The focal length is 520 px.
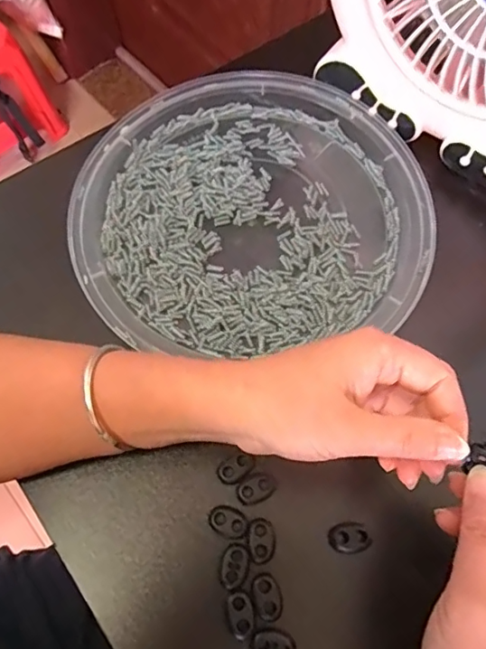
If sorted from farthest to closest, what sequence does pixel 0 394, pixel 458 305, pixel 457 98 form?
pixel 458 305, pixel 457 98, pixel 0 394

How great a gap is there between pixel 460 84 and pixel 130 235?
9.98 inches

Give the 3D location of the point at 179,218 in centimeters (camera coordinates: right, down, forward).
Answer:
(-4.4, -7.4, 36.0)

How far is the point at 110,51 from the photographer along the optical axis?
1.549m

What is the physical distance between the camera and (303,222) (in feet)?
1.184

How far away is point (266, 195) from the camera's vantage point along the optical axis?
1.210ft

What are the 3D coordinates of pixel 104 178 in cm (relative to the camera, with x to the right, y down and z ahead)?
(-9.9, -10.4, 36.8)

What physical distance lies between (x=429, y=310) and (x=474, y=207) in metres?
0.088

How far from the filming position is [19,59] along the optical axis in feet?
4.104

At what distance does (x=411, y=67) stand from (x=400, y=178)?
0.256 ft

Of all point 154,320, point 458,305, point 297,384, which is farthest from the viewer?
point 458,305

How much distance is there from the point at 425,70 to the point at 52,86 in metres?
1.460

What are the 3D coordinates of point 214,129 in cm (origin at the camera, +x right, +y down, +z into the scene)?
(-2.2, -14.9, 39.5)

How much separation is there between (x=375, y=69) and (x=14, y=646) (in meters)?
0.489

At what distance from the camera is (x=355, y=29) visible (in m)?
0.380

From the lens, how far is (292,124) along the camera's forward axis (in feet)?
1.324

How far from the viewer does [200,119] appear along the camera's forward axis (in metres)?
0.401

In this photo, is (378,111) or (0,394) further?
(378,111)

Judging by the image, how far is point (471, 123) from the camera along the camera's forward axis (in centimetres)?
37.4

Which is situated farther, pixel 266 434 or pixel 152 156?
pixel 152 156

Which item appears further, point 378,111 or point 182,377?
point 378,111

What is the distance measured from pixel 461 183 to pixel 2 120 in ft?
4.249

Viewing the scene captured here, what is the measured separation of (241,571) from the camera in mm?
274
